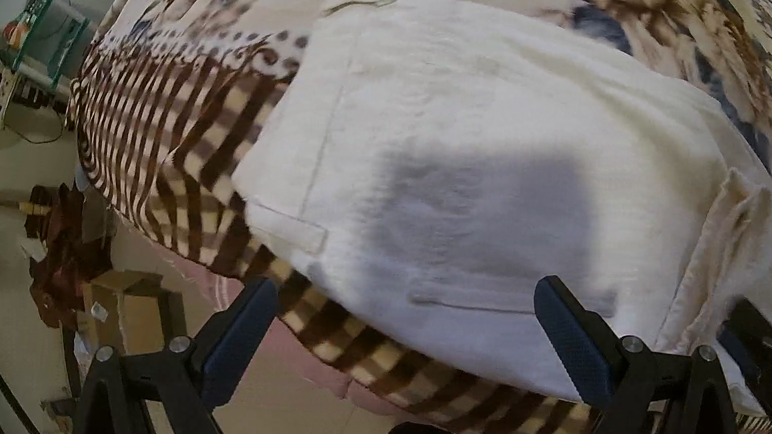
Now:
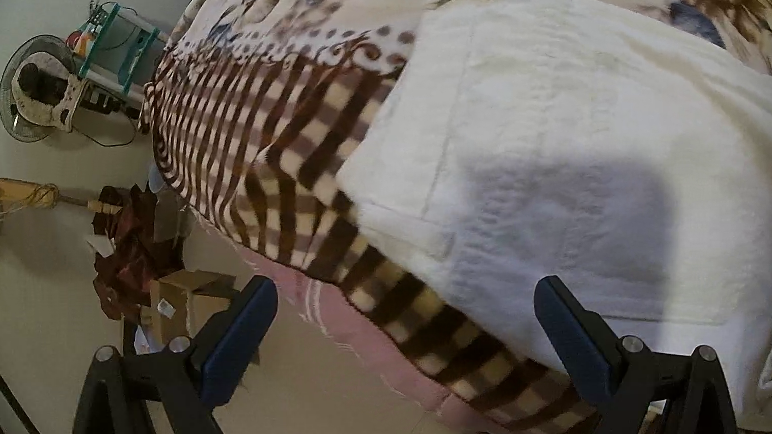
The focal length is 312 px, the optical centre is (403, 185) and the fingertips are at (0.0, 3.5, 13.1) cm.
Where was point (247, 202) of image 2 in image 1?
[159, 201]
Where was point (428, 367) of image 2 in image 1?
[324, 354]
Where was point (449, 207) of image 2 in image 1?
[324, 207]
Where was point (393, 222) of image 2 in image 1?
[273, 221]
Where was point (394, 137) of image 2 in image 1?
[279, 141]
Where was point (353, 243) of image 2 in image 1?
[250, 240]
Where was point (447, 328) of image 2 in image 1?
[337, 319]
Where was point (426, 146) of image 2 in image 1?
[306, 149]
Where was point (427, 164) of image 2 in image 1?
[306, 167]
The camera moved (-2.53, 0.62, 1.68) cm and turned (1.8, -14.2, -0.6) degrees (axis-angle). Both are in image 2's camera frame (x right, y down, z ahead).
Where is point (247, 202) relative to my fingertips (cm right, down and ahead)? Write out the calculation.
Match in image 1: (159, 201)
Lens distortion: too large to triangulate
Depth by eye ~ 25.1 cm
Right of the camera ~ -13.9 cm
Down from the camera ~ 1.5 cm
Offset = (right, down, depth) - fingertips = (-13.9, 1.5, 25.1) - (0.0, 3.5, 13.1) = (-13.9, -2.0, 12.0) cm
Between the fingers? no
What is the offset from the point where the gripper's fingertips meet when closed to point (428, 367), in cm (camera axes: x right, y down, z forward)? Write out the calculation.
Match in image 1: (324, 354)
Lens distortion: too large to triangulate
Depth by eye ~ 18.3 cm
Right of the camera ~ 1.6 cm
Down from the camera ~ 12.2 cm
Offset = (right, down, depth) - fingertips = (1.6, 12.2, 18.3) - (0.0, 3.5, 13.1) = (1.6, 8.7, 5.2) cm
Between the fingers? no
